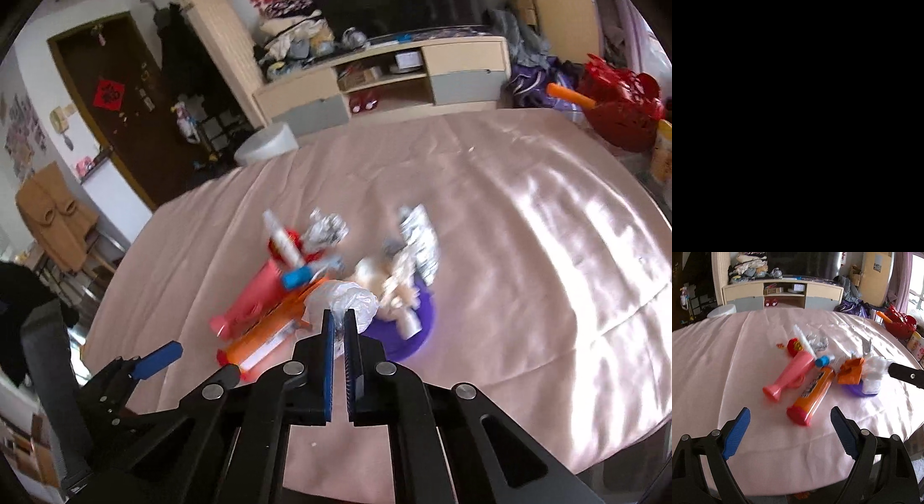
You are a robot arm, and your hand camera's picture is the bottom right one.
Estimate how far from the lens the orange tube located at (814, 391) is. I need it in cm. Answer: About 14.9 cm.
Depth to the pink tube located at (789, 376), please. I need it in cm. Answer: About 16.6 cm.
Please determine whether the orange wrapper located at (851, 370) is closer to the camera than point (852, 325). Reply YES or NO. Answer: YES.
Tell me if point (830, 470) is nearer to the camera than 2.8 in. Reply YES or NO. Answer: NO.
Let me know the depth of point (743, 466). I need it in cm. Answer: About 10.0 cm.
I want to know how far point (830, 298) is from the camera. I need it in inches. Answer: About 48.8 in.
